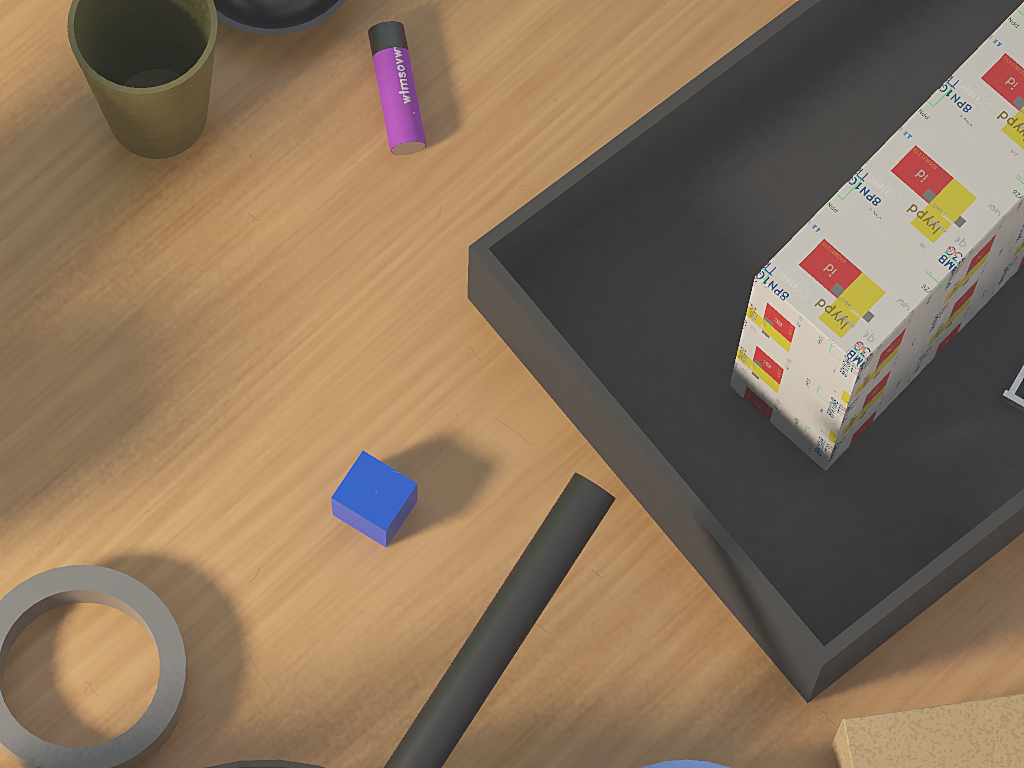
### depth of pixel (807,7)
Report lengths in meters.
1.95 m.

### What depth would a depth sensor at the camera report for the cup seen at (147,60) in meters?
2.00 m.

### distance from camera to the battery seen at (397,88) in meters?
1.99 m.

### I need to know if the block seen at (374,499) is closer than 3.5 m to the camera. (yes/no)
Yes.

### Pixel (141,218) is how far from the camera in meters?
1.99 m.

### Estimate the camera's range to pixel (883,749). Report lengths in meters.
1.86 m.

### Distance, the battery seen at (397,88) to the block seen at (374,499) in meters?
0.21 m.

